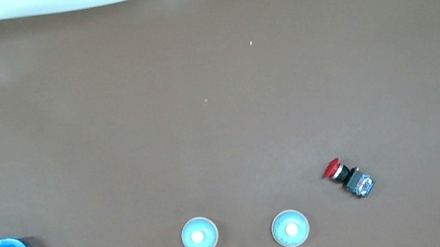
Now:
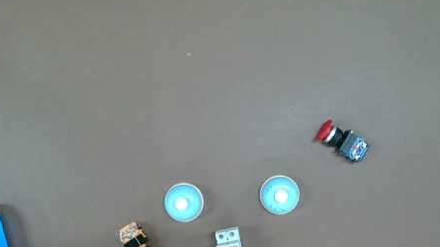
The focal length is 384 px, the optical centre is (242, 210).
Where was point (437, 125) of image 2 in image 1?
[439, 163]
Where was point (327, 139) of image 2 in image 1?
[335, 176]
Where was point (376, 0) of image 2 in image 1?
[376, 51]
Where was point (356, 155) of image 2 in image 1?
[362, 191]
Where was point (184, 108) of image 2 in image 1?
[201, 148]
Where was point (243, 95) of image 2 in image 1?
[256, 136]
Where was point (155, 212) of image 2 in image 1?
[172, 245]
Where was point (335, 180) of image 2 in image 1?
[343, 214]
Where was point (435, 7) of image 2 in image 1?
[431, 56]
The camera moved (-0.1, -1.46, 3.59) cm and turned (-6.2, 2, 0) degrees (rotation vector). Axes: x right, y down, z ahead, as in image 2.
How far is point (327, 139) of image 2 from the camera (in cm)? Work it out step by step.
Same point in image 1: (335, 176)
Lens distortion: small
Without the rotation = (335, 176) rotated by (6.2, -2, 0) degrees = (322, 134)
Disparity in x = 322 − 327 = -5 px, too small to triangulate
Estimated depth ≈ 59.7 cm
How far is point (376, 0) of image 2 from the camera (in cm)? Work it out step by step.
Same point in image 1: (376, 51)
Lens distortion: small
Without the rotation = (376, 51) rotated by (6.2, -2, 0) degrees = (368, 2)
Disparity in x = 368 − 376 = -8 px, too small to triangulate
Estimated depth ≈ 59.7 cm
